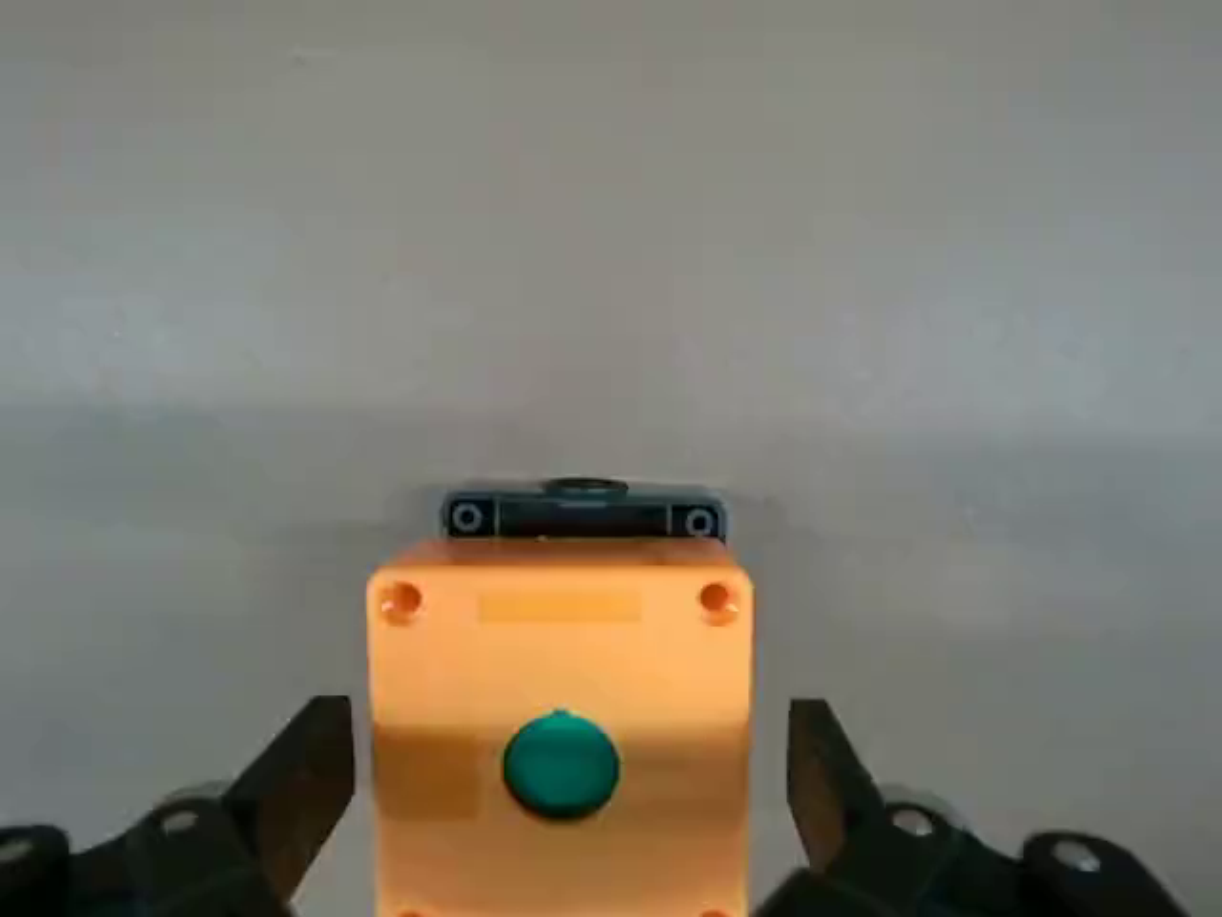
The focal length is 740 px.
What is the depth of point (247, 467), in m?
0.21
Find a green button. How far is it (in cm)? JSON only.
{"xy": [562, 763], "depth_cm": 13.2}
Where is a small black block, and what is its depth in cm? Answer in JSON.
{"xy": [583, 518], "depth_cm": 18.0}
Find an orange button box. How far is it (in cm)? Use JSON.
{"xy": [558, 633], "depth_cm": 13.1}
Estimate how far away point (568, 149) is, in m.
0.20
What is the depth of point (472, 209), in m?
0.20
